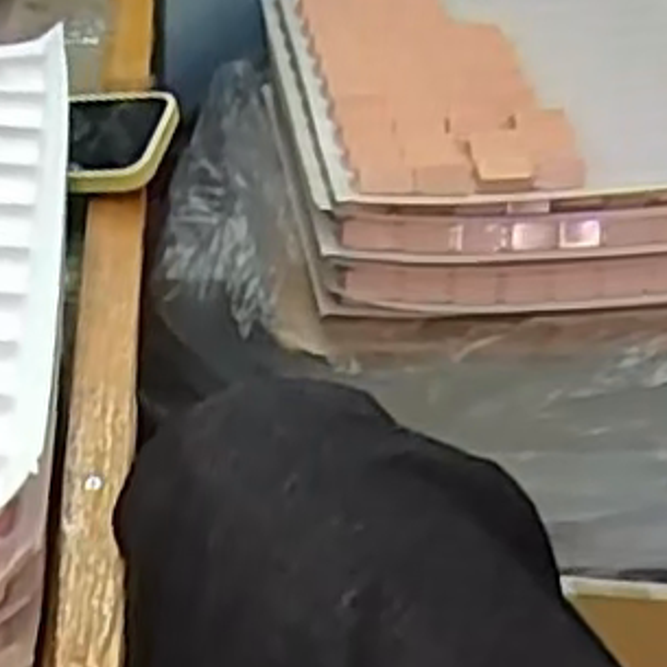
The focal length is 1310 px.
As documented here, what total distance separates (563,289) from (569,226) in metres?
0.05

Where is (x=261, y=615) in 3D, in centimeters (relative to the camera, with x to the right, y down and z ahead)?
(-2.5, 9.9, 45.4)

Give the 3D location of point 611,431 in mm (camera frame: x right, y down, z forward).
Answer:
(227, 81, 1082)

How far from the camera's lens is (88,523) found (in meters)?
0.52

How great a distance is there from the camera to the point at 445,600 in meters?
0.46

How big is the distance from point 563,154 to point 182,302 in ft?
0.97

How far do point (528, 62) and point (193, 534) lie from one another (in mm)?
672

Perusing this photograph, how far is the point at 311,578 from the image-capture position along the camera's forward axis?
44.9 cm

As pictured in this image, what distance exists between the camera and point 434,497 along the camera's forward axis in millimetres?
488

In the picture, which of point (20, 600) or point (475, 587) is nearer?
point (20, 600)

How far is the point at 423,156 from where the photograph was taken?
90.7 centimetres

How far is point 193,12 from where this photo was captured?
1193mm

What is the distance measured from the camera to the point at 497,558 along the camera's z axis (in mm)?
485

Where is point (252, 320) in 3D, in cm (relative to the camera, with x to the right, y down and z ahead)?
(-5.9, -0.9, 93.8)

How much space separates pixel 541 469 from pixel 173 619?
0.66 meters

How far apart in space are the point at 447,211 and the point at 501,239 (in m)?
0.05

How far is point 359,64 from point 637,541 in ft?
1.63

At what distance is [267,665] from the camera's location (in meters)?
0.45

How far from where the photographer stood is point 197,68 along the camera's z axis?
4.049ft

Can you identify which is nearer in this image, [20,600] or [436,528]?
[20,600]
